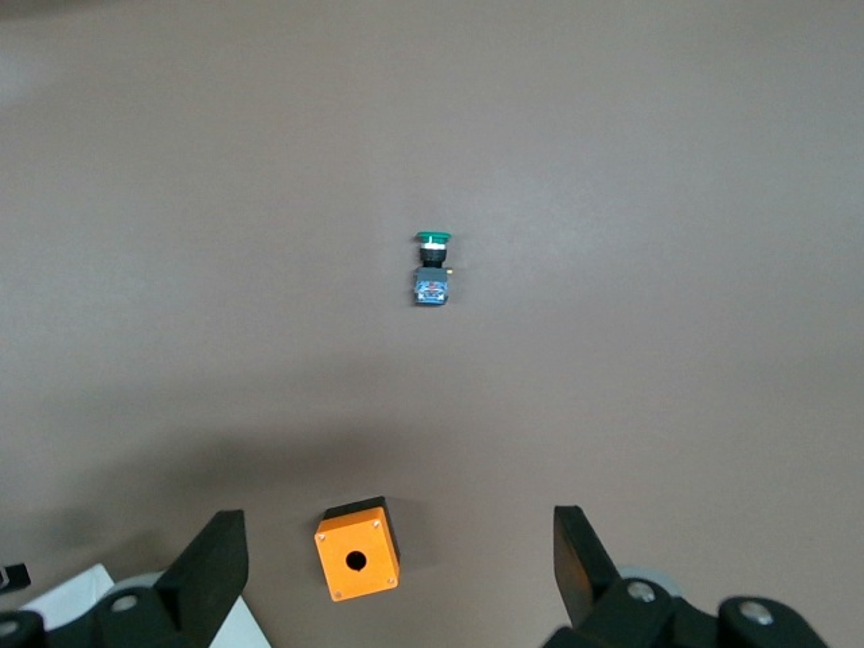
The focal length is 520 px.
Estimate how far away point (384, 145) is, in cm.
57.4
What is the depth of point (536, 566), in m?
0.621
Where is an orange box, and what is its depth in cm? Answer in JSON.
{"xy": [355, 540], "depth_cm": 54.8}
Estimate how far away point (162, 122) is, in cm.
56.8
